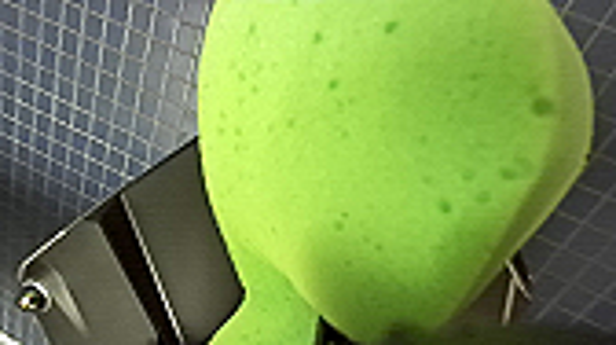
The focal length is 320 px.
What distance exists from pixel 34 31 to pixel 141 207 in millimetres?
543

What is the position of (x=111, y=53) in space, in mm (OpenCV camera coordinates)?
(-385, -251, 654)

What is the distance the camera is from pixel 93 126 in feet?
2.354

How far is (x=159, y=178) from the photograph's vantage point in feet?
1.433

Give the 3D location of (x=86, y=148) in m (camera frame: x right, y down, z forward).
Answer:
(-0.495, -0.062, 0.741)

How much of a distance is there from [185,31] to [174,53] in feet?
0.158

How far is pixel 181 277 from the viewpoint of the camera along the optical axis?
435mm

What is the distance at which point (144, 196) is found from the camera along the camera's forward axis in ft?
1.471

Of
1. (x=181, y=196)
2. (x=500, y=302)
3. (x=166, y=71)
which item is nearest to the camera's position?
(x=500, y=302)

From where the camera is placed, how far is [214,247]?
411mm

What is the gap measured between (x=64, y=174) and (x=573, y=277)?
109.5 cm

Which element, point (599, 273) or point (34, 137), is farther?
point (34, 137)

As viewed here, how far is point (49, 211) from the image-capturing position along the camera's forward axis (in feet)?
2.725

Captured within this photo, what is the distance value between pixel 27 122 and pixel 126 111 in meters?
0.288

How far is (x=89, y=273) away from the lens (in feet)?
1.462

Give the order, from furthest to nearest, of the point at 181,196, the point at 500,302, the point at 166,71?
the point at 166,71 → the point at 181,196 → the point at 500,302

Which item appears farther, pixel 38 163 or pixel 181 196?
pixel 38 163

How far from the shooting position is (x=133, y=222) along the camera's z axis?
458 mm

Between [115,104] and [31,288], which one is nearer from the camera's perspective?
[31,288]

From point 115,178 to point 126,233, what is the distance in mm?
360

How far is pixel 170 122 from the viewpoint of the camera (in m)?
0.666

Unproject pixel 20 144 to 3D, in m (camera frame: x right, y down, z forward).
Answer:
(-0.688, -0.075, 0.783)

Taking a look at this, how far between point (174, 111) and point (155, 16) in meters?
0.180
